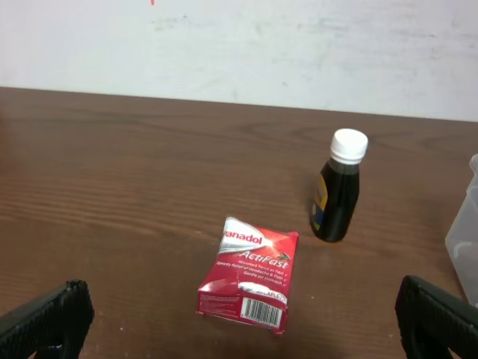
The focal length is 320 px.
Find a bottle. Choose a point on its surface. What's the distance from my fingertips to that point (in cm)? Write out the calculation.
Where the fingertips would meet: pixel (233, 295), depth ≈ 9.5 cm
Bottle: pixel (339, 183), depth ≈ 28.7 cm
Forward = object depth - fingertip depth = 28.7 - 9.5 = 19.2 cm
Right of the fingertips ≈ 9.2 cm
Down from the fingertips ≈ -3.1 cm
Distance = √(forward² + right² + down²) = √(19.2² + 9.2² + (-3.1)²) = 21.5 cm
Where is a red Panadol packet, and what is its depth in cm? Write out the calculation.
Position in the image: (244, 290)
Edges: (238, 321), (260, 229)
Apparent span = √((260 - 238)² + (321 - 229)²) = 95 px
Physical span ≈ 7.7 cm
Distance from the camera = focal length · physical span / apparent span = 320 · 7.7 / 95 = 25.9 cm
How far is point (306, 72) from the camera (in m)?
0.54
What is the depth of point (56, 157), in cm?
44.0
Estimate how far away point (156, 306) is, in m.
0.27
